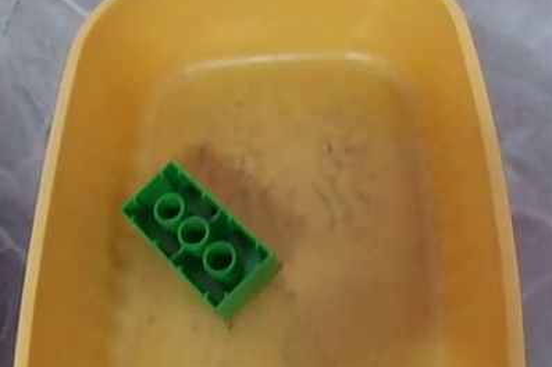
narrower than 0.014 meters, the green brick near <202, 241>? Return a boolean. False
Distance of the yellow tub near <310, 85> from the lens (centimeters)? 27.2 centimeters.
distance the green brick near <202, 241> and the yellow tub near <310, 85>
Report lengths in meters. 0.100 meters.
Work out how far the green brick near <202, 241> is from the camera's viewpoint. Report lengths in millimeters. 234 millimeters.
